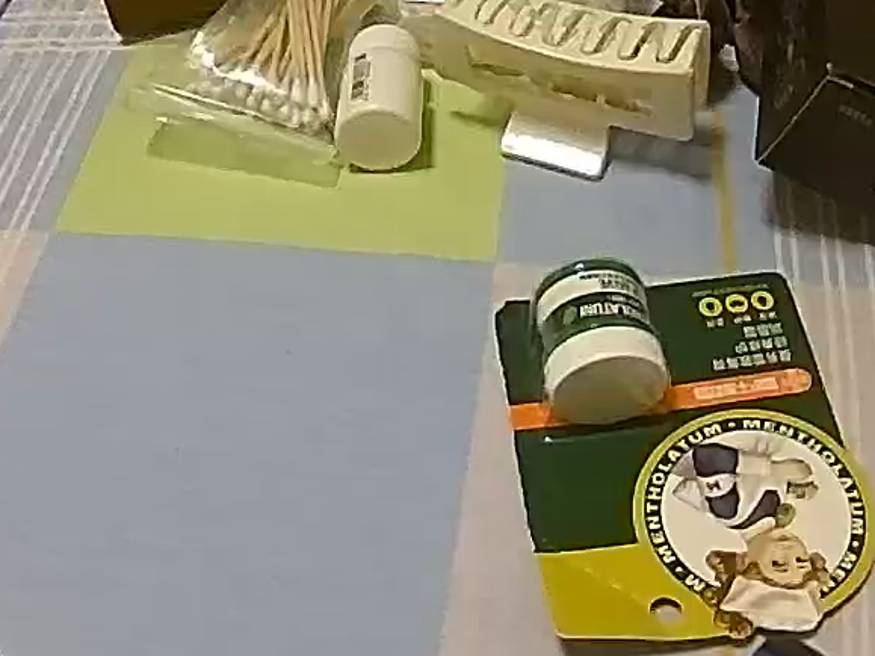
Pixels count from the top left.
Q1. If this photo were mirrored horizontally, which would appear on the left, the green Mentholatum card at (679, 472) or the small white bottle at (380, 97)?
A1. the green Mentholatum card

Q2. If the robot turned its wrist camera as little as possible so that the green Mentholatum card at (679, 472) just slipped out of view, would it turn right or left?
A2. left

